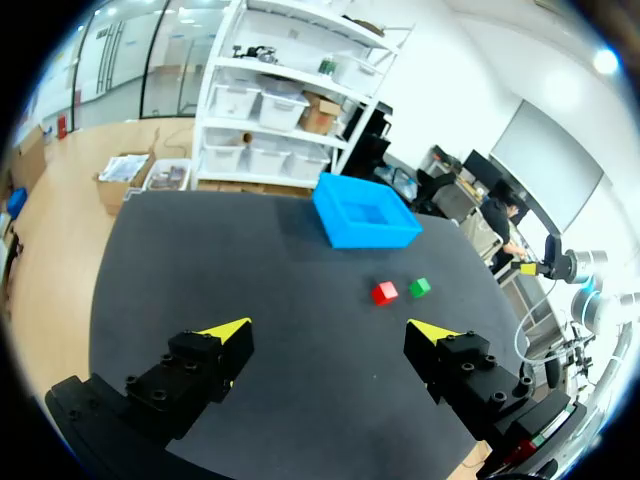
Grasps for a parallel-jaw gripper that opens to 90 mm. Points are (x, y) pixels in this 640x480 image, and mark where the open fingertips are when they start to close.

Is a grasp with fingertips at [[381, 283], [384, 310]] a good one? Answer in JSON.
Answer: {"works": true}

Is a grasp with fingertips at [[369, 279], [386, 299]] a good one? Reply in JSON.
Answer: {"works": false, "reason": "finger_hits_object"}

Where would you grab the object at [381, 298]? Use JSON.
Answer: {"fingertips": [[375, 281], [391, 309]]}

